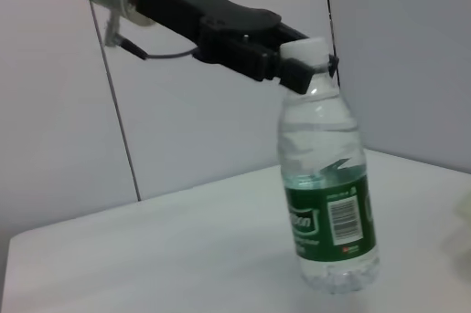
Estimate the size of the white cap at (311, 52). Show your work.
Physical size ≈ 3.3 cm
Edges: (280, 52), (328, 52)
Size in pixels = 328 - 280 = 48 px
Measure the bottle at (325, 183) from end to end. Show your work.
Physical size ≈ 18.3 cm
Edges: (302, 40), (344, 292)
Size in pixels = sqrt((344 - 302)^2 + (292 - 40)^2) = 255 px
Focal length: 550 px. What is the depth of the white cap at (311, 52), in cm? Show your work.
Depth = focal length * physical size / size in pixels = 550 * 3.3 / 48 = 37.8 cm
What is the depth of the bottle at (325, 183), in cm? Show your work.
Depth = focal length * physical size / size in pixels = 550 * 18.3 / 255 = 39.5 cm
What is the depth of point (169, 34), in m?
0.870
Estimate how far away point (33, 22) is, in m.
0.792
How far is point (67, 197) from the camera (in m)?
0.861
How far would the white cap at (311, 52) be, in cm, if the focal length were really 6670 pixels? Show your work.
Depth = focal length * physical size / size in pixels = 6670 * 3.3 / 48 = 458.6 cm
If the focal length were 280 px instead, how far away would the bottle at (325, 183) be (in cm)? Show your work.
Depth = focal length * physical size / size in pixels = 280 * 18.3 / 255 = 20.1 cm
